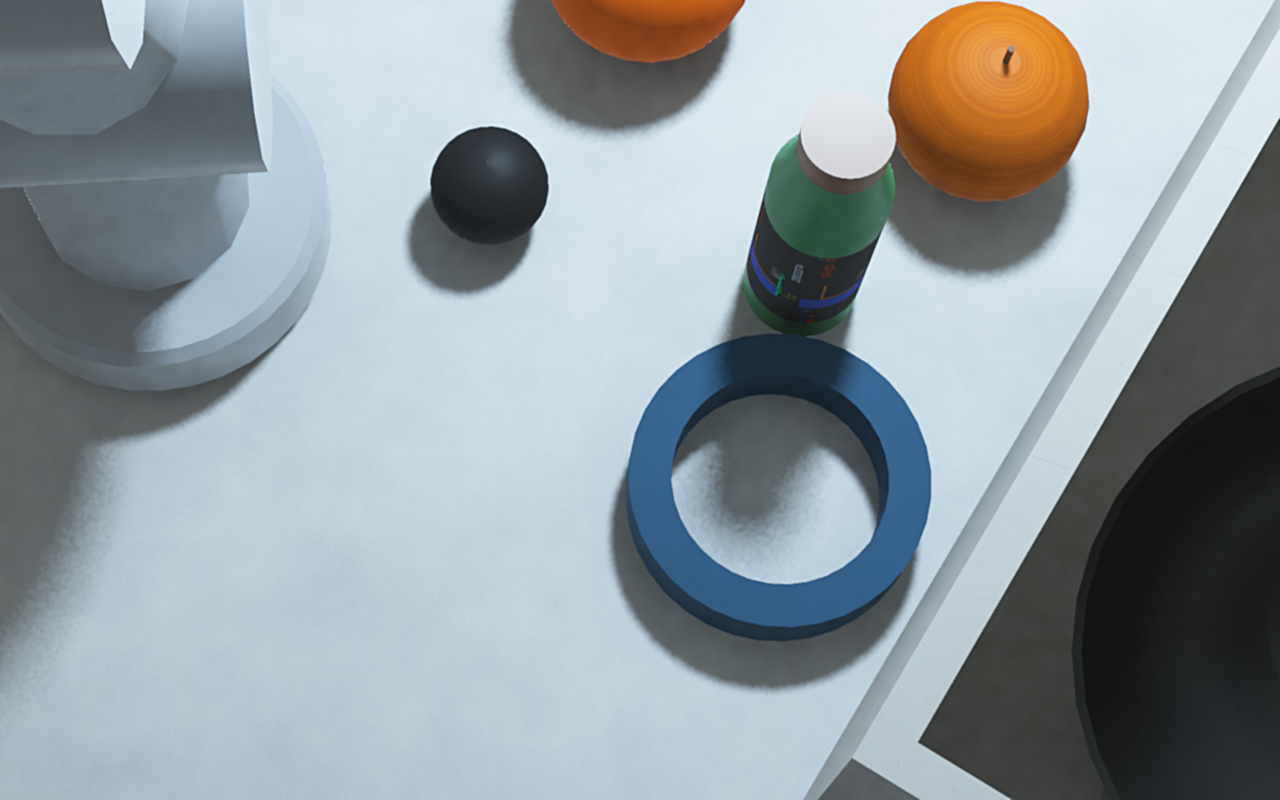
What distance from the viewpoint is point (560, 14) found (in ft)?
2.911

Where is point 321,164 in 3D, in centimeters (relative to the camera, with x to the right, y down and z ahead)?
(-11.3, -8.4, 86.5)

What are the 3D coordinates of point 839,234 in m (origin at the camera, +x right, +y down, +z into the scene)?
(0.065, -0.054, 0.796)

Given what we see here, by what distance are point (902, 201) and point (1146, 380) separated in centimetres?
11.1

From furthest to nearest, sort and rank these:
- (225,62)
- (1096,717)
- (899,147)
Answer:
(899,147) → (1096,717) → (225,62)

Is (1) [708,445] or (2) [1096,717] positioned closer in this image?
(2) [1096,717]

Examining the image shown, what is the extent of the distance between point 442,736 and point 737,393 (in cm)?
16.0

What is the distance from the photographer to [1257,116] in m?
0.681

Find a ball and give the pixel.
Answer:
(489, 185)

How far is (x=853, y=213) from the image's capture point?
78.8 centimetres

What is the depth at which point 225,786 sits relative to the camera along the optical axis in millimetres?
828

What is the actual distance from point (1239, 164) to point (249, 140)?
282 millimetres

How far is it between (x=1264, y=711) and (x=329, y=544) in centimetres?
32.2

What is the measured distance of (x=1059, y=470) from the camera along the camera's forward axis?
0.647m

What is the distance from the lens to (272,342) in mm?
870

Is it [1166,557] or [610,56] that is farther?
[610,56]

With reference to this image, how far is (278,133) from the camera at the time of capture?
864mm

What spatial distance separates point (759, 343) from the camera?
0.861m
